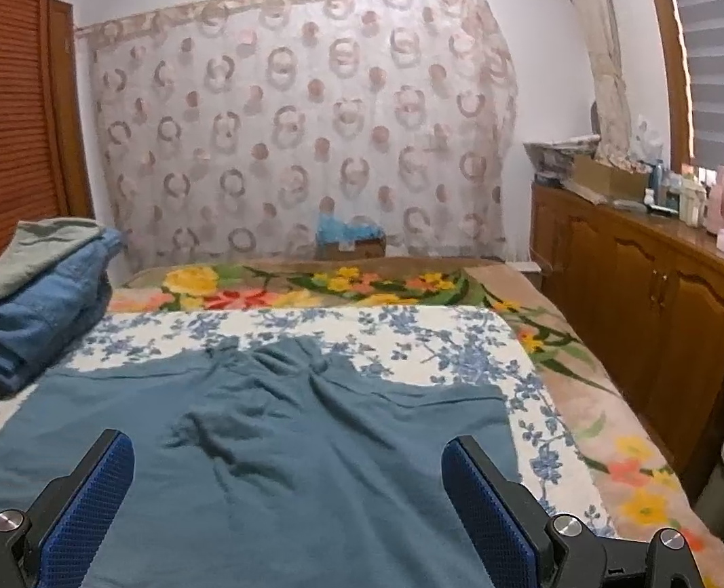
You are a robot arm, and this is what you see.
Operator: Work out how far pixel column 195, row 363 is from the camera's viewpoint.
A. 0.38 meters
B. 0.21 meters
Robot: A
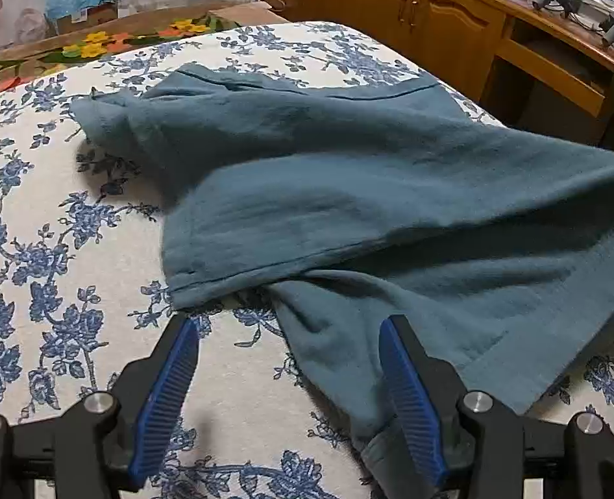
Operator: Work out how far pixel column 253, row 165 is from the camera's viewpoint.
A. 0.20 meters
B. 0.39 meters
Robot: A
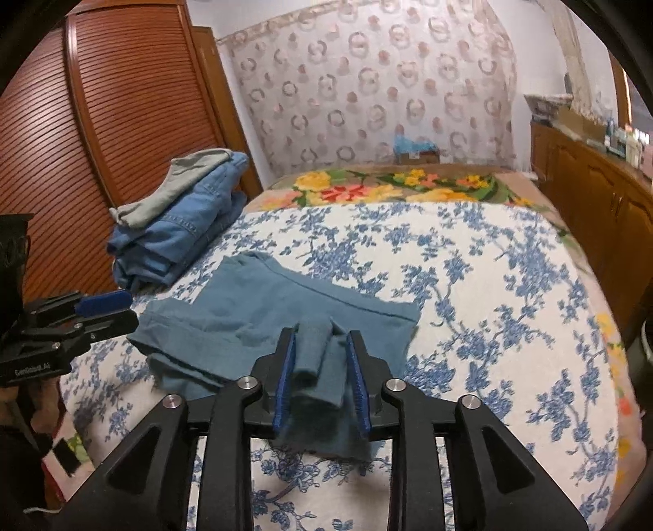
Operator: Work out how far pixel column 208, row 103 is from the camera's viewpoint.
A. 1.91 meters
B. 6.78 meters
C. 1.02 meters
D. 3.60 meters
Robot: C
